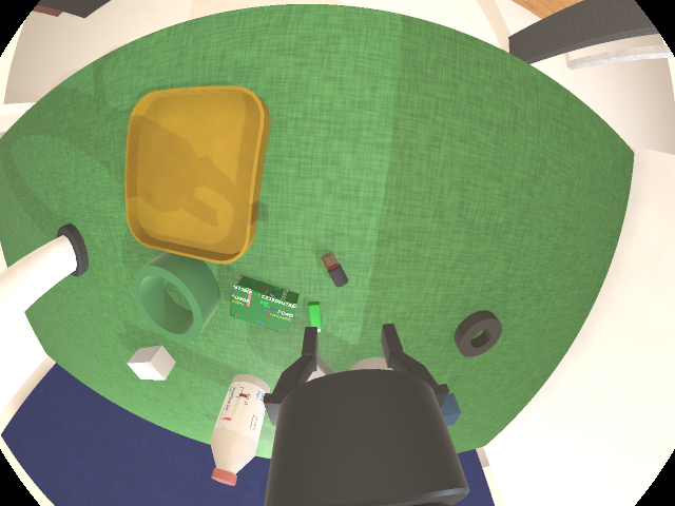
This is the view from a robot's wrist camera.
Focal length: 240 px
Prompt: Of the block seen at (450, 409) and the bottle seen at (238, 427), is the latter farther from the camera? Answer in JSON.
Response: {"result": false}

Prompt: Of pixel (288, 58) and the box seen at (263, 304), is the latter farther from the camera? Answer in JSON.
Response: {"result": true}

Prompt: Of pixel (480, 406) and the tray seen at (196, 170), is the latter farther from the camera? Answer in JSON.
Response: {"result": false}

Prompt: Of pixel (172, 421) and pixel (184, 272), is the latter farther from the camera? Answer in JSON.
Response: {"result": false}

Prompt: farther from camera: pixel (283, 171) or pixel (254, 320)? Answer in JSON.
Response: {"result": "pixel (254, 320)"}

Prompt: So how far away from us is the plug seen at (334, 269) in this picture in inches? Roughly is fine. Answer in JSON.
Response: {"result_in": 9}

